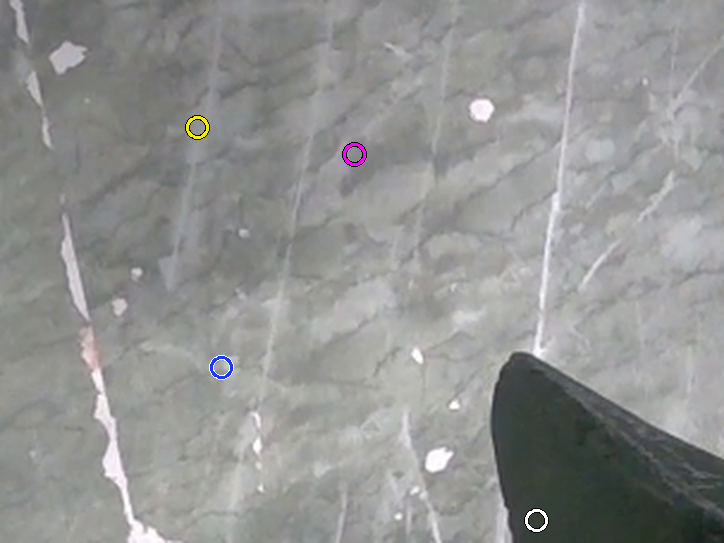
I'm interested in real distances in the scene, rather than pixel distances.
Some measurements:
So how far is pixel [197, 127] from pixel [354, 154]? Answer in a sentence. It's about 43mm.
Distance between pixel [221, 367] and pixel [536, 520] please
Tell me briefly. Looks like 136mm.
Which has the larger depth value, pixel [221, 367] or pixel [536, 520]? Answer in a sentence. I'd go with pixel [221, 367].
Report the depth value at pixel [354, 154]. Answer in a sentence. Its depth is about 270mm.
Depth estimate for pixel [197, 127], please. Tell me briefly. Close to 251mm.
